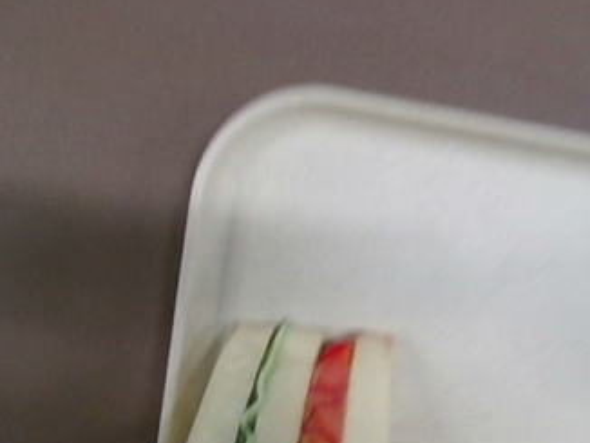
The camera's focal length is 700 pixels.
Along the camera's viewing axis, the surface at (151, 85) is 21.5 centimeters out.
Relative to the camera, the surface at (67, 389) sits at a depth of 21.5 centimeters.
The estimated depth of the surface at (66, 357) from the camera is 21.5 centimeters.
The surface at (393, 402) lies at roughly 20.9 centimeters from the camera.
